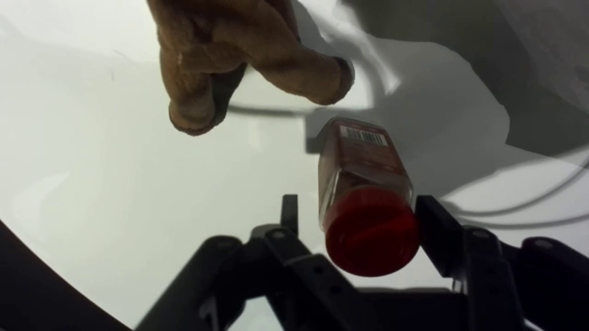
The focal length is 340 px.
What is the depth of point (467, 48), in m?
0.22
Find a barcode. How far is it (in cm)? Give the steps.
Position in the image: (360, 134)
Edge pixels: (340, 130), (386, 141)
Span in pixels = √((386 − 340)² + (141 − 130)²) = 47 px
Real span ≈ 3.0 cm
Depth = focal length × real span ÷ span in pixels = 340 × 3.0 ÷ 47 = 21.7 cm
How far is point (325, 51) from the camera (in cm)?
22.0
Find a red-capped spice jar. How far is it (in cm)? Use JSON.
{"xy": [366, 219], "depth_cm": 15.5}
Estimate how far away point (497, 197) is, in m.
0.27
